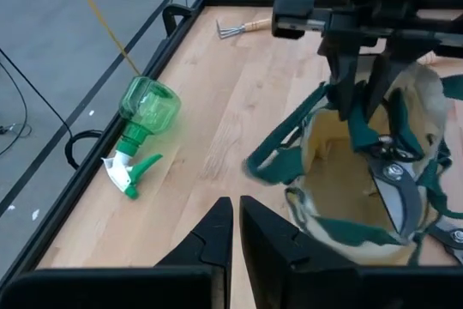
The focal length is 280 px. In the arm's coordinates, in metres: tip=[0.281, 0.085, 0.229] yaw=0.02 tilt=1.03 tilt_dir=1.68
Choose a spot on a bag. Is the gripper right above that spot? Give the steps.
Bag: pixel (359, 167)
Going straight down, the gripper lands: below the image
Gap right in the image ≈ 0.101 m
Gap up in the image ≈ 0.080 m
Image right, in the arm's axes = (cos(yaw), sin(yaw)) = (cos(0.02), sin(0.02)) = (1.000, 0.020)
Image up, in the arm's axes = (-sin(yaw), cos(yaw)) = (-0.020, 1.000)
Move = gap right × image right + gap up × image up = 0.101 × (1.000, 0.020) + 0.080 × (-0.020, 1.000) = (0.099, 0.082) m
Target = tip + move = (0.281, 0.085) + (0.099, 0.082) = (0.380, 0.167) m
Length of the move = √(0.099² + 0.082²) = 0.129 m
Lined up (within 0.02 m)? 0.129 ≥ 0.02, so no
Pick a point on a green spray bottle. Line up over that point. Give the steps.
Green spray bottle: pixel (151, 103)
Going straight down, the gripper lands: below the image
Gap right in the image ≈ -0.118 m
Gap up in the image ≈ 0.266 m
Image right, in the arm's axes = (cos(yaw), sin(yaw)) = (cos(0.02), sin(0.02)) = (1.000, 0.020)
Image up, in the arm's axes = (-sin(yaw), cos(yaw)) = (-0.020, 1.000)
Move = gap right × image right + gap up × image up = -0.118 × (1.000, 0.020) + 0.266 × (-0.020, 1.000) = (-0.123, 0.264) m
Target = tip + move = (0.281, 0.085) + (-0.123, 0.264) = (0.158, 0.349) m
Length of the move = √((-0.123)² + 0.264²) = 0.291 m
Lined up before the move (within 0.02 m)? 0.291 ≥ 0.02, so no
